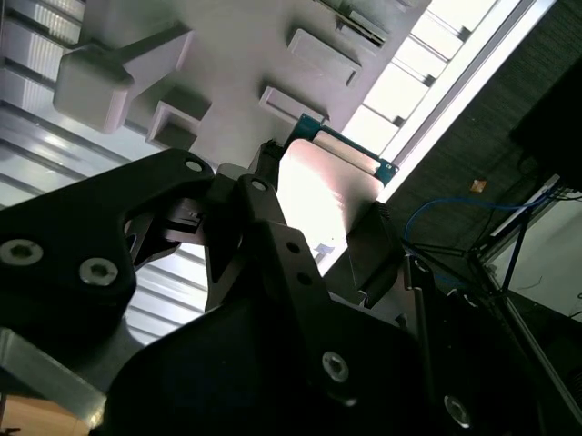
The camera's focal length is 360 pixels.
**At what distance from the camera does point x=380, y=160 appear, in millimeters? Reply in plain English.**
The range from the camera to point x=380, y=160 is 158 millimeters.

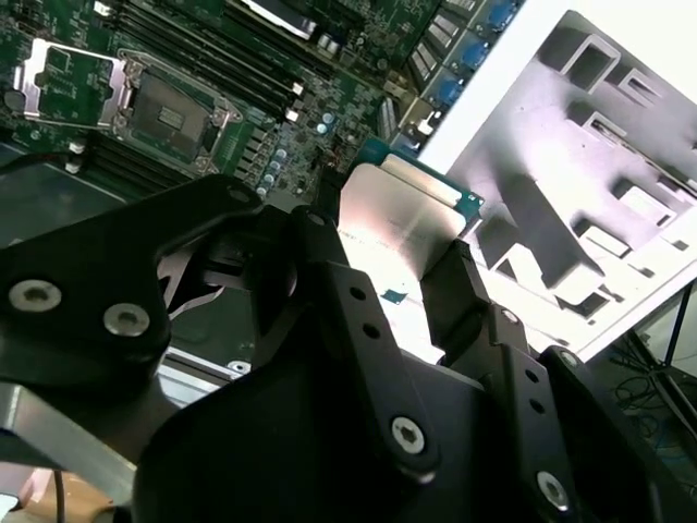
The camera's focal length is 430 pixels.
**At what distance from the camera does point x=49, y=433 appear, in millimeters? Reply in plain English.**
The range from the camera to point x=49, y=433 is 62 millimeters.

